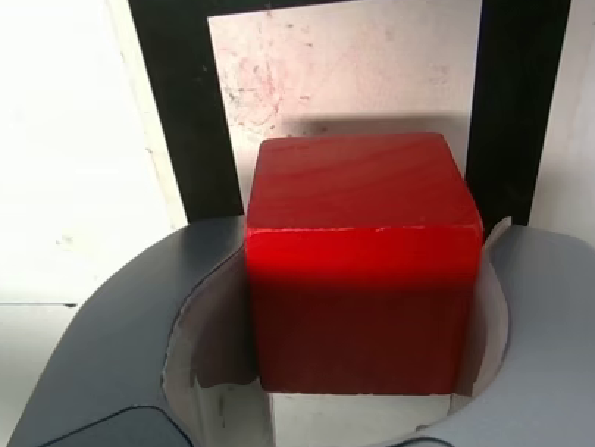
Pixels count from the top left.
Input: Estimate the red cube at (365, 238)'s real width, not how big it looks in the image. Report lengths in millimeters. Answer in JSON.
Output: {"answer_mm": 39}
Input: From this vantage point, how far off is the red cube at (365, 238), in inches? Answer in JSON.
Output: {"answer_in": 3.8}
